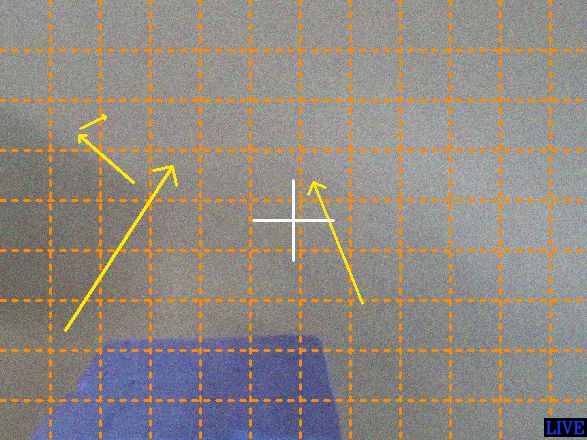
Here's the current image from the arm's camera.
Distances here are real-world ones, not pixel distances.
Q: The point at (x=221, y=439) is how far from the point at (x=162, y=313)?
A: 6.8 inches
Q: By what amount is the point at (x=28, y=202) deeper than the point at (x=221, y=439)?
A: 5.7 inches
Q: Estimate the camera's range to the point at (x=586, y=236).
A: 12.0 inches
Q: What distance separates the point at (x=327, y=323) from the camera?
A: 11.4 inches
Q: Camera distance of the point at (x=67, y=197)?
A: 10.0 inches
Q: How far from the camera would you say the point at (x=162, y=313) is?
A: 10.8 inches
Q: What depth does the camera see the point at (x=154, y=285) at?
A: 10.7 inches
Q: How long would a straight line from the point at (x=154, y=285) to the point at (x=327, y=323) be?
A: 3.2 inches
